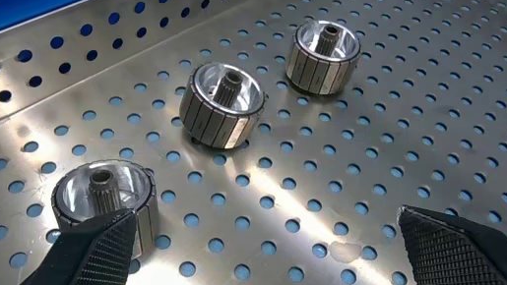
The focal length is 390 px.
Question: What would you say the width of the metal roller at pixel (322, 60) is? [cm] Leave out the unit.
Answer: 3.8

Question: Depth of the metal roller at pixel (322, 60) from the viewer? [cm] Leave out the unit.
Answer: 21.6

